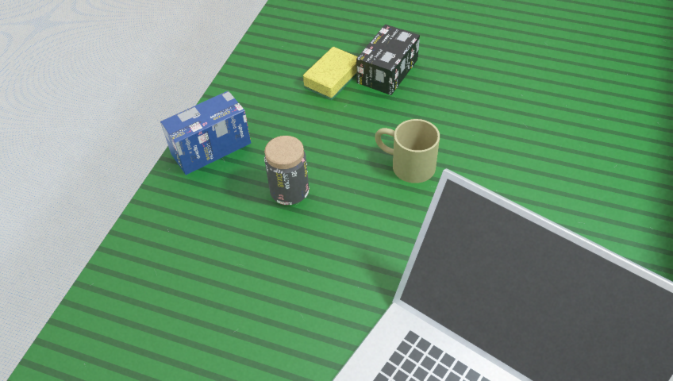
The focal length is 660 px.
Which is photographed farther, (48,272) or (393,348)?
(48,272)

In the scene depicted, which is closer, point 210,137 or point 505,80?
point 210,137

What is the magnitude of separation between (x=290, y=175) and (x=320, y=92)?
0.27 metres

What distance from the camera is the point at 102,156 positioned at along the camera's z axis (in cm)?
233.7

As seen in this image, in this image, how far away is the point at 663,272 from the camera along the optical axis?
978mm

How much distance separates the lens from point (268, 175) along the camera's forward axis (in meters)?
1.04

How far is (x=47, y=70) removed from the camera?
104.01 inches

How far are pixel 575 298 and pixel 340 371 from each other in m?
0.32

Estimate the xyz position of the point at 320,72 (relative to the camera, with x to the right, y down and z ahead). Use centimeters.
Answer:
(-3.0, -21.9, 123.2)

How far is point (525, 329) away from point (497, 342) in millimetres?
46

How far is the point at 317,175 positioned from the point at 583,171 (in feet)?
1.46

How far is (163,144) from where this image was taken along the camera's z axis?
236.6cm

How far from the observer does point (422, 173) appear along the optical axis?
3.555 feet

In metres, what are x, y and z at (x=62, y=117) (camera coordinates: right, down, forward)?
(-1.021, -0.270, 2.467)

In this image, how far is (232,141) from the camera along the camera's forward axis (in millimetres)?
1139

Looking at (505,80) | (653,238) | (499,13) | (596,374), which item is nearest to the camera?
(596,374)

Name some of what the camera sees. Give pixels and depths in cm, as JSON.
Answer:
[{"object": "sponge", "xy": [331, 73], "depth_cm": 123.0}, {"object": "mug", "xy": [416, 140], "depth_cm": 112.1}, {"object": "box", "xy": [387, 59], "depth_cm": 120.7}]

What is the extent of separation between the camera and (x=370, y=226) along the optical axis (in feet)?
3.44
